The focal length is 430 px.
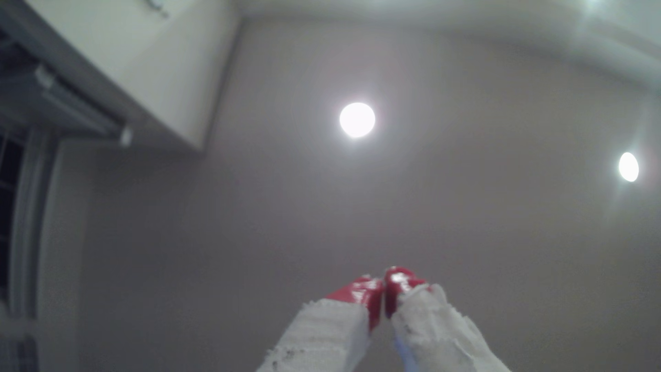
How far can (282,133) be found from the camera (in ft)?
4.142

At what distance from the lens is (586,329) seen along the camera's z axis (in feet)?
3.775

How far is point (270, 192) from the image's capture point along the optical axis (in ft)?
4.053

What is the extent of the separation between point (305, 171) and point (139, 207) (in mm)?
564

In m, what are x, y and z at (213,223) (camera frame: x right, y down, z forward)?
(-0.399, 0.085, 1.222)

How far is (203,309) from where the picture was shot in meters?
1.180

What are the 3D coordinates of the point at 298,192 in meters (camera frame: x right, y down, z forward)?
(-0.141, -0.007, 1.234)

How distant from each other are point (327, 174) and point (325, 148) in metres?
0.080

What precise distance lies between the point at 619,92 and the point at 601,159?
0.327m

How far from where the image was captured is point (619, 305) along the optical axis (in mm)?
1162

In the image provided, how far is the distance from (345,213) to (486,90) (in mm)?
606

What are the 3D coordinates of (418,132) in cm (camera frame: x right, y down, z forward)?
(21.4, -18.8, 125.9)

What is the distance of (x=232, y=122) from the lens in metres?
1.269

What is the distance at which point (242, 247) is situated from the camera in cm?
121.1

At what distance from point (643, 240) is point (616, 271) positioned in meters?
0.192

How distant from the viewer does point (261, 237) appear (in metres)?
1.214

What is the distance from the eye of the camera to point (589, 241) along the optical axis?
1.199m

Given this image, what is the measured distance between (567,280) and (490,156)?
1.590ft
